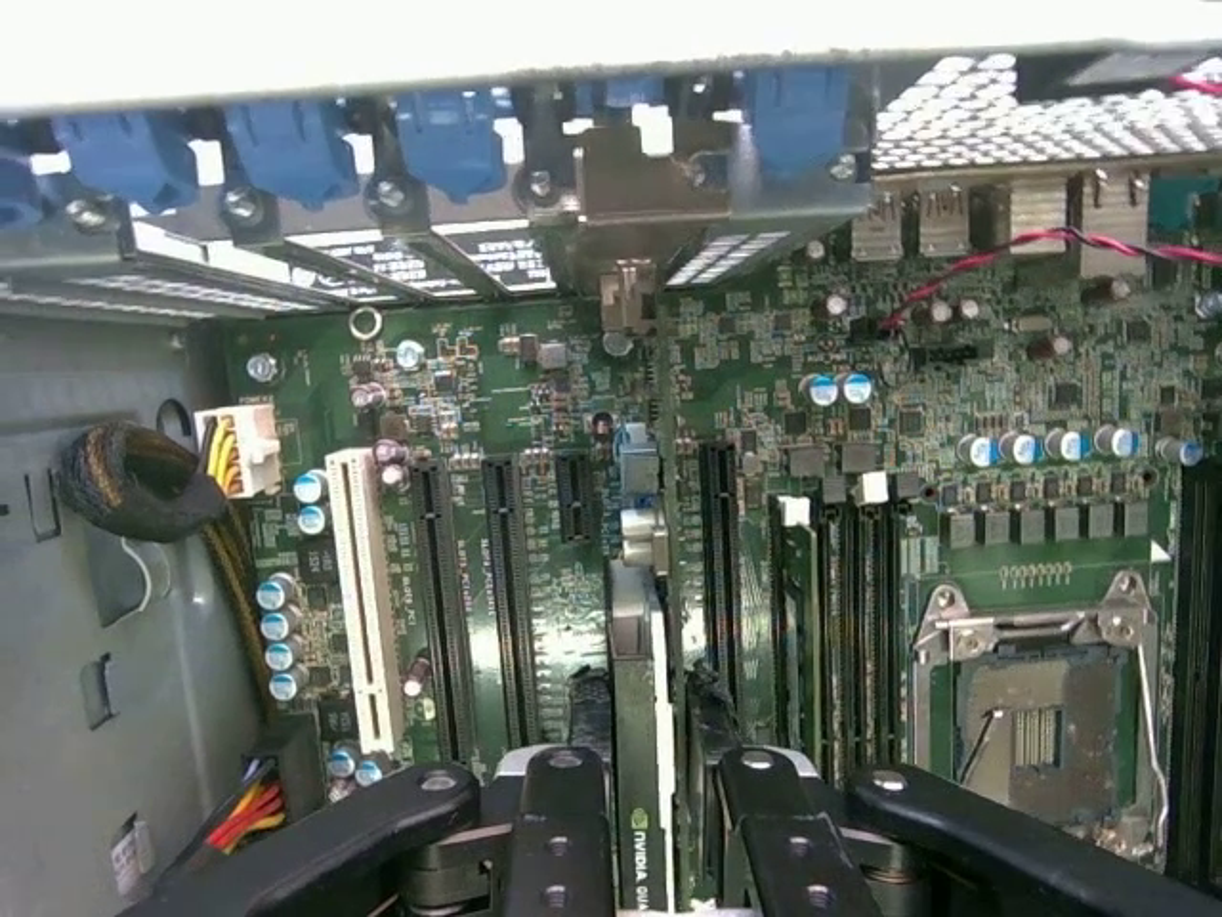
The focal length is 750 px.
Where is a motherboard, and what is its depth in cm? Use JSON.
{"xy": [892, 535], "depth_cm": 21.8}
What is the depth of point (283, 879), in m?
0.08
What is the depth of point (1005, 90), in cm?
12.0
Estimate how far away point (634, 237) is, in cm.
11.8
